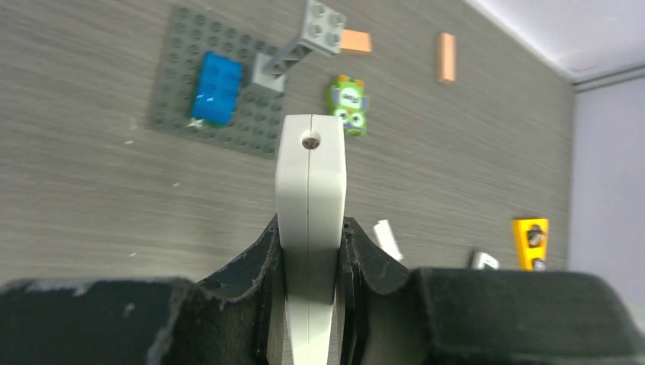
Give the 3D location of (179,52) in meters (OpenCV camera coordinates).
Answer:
(-0.140, -0.127, 0.318)

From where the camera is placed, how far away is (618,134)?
72.2cm

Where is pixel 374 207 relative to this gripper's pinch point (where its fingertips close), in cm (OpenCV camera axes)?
(7.3, 1.4, 29.3)

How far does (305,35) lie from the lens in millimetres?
235

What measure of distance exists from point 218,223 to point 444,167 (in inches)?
14.10

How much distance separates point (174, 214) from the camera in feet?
1.034

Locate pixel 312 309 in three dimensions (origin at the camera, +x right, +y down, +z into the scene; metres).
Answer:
(-0.004, 0.051, 0.131)

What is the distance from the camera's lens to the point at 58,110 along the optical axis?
273 millimetres

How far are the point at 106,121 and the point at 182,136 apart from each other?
0.213 feet

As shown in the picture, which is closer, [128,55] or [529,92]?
[128,55]

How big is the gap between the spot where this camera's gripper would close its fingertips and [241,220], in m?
0.217

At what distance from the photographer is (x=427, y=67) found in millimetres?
512

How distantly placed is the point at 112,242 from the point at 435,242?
0.418 m

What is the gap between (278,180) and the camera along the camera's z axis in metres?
0.091

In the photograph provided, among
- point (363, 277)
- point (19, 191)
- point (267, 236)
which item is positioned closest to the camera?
point (363, 277)

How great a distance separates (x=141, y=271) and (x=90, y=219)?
63mm

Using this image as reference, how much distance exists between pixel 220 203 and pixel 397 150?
258 millimetres

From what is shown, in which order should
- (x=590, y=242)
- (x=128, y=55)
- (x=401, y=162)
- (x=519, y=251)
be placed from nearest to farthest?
(x=128, y=55)
(x=401, y=162)
(x=519, y=251)
(x=590, y=242)

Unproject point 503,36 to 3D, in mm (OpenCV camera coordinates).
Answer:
(349, -283, 629)

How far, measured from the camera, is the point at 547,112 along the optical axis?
0.704m

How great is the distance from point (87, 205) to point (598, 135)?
0.970 meters

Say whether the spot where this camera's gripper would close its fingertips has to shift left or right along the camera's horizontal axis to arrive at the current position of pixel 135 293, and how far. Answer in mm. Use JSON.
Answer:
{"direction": "left", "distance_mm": 16}

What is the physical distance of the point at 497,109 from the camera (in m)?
0.606

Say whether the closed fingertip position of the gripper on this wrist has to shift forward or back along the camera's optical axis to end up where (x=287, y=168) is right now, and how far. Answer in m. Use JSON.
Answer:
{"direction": "back", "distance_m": 0.058}

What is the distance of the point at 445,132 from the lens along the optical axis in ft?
1.723

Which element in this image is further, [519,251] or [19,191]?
[519,251]

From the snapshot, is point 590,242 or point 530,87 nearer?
point 530,87
